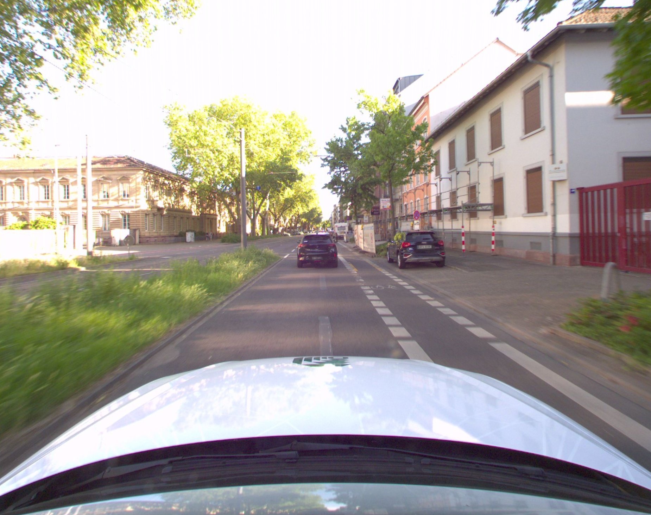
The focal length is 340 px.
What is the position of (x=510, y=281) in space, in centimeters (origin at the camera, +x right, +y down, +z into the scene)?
(515, 63, 977)

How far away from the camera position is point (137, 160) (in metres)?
51.3

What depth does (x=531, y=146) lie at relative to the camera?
13.6 meters

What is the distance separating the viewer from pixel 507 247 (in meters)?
16.1

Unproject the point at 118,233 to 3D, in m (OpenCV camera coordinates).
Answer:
(-24.66, -2.88, 39.77)

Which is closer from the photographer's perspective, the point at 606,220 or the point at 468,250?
the point at 606,220

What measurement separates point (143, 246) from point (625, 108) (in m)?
44.1

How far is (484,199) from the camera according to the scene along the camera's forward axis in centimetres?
1790

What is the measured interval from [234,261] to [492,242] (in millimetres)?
11936

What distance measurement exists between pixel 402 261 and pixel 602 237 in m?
6.38

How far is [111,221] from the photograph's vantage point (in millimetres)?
44007

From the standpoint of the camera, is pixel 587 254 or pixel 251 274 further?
pixel 587 254

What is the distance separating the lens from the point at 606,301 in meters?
4.97

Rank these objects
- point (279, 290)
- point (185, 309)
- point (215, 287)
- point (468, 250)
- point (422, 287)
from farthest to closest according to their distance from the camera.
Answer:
point (468, 250), point (422, 287), point (279, 290), point (215, 287), point (185, 309)

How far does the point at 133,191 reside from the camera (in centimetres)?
4380

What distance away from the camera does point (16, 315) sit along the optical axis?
14.3 feet

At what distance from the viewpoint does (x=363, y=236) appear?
2373cm

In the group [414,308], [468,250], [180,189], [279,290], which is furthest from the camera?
[180,189]

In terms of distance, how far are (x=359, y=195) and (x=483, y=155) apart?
71.1 feet

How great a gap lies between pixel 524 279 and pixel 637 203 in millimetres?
3744

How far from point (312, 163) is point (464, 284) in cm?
6075

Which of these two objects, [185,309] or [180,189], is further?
[180,189]

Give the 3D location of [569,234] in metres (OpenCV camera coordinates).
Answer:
(8.33, -0.79, 11.89)
